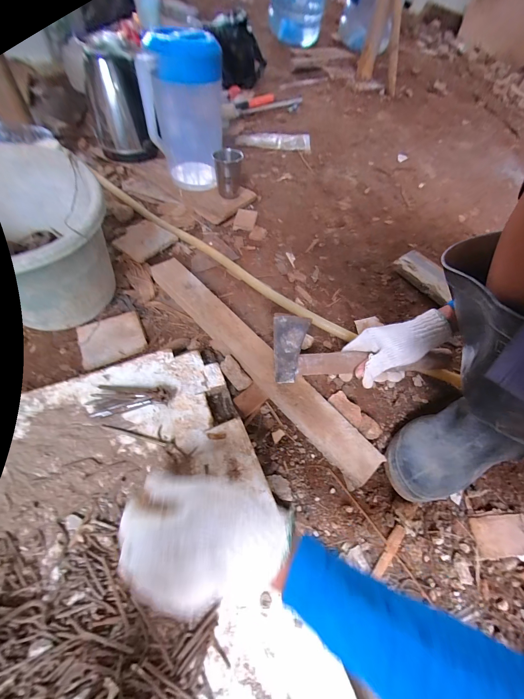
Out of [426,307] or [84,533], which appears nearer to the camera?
[84,533]

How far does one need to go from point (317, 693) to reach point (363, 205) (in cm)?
88.7

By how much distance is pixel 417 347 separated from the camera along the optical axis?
1.287 feet

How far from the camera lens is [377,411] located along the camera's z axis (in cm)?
44.9

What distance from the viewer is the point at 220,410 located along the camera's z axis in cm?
41.2

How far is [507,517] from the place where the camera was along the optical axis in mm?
378

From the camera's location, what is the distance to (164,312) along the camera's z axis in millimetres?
528

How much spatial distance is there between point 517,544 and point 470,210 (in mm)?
775

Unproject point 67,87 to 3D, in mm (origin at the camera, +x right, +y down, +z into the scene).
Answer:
(-748, -1007, 1016)

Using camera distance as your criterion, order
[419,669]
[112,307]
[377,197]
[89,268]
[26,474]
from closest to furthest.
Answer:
[419,669], [26,474], [89,268], [112,307], [377,197]

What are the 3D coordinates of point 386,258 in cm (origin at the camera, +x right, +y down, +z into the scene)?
(29.5, -21.4, 62.3)

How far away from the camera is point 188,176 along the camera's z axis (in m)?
0.710

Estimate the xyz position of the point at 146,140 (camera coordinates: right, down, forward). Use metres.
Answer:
(-0.331, -0.599, 0.757)

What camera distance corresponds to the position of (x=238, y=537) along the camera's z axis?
0.723ft

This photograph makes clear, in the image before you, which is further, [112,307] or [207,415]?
[112,307]

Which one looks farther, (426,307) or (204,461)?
(426,307)

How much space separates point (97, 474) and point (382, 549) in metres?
0.383

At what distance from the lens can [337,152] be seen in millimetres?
818

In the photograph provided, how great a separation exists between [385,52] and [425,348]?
5.437 ft

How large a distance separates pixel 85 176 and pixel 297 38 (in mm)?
1495

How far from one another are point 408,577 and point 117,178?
3.564 feet

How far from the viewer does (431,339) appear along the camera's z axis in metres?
0.392

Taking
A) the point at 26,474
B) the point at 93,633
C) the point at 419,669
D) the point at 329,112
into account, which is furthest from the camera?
the point at 329,112
